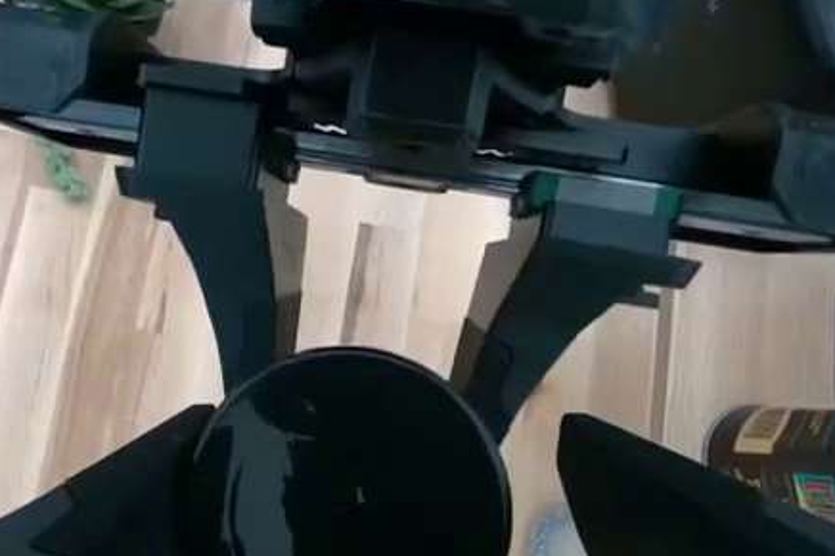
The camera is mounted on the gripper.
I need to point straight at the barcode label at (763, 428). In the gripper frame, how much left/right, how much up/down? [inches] It's 6.4 inches right and 2.7 inches down in the gripper's frame.
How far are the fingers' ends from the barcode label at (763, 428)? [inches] It's 8.4 inches.
